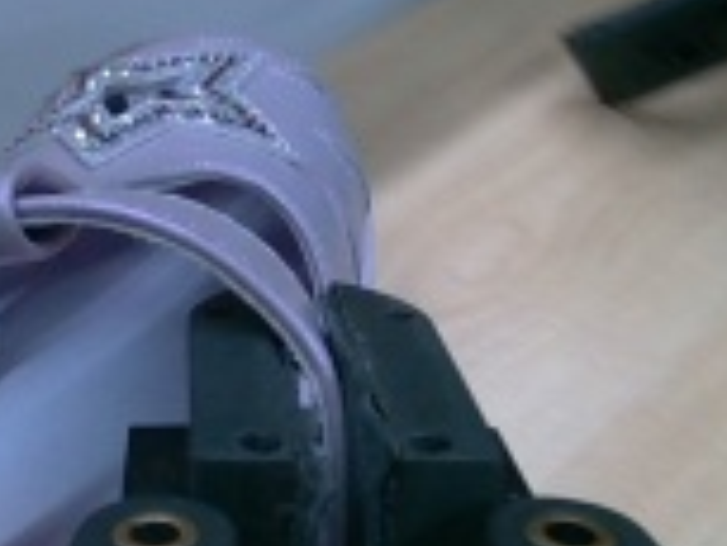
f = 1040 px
The front-to-back separation from pixel (501, 543) back to pixel (577, 372) is 0.148 m.
The front-to-back separation from pixel (558, 458) back to pixel (534, 220) is 0.042 m.
The front-to-back separation from pixel (477, 515) back to pixel (406, 102) is 0.190 m.
In this image, the depth of pixel (601, 26) is roughly 0.263 m.
Pixel (601, 26) lies at a distance from pixel (534, 220) of about 0.052 m.
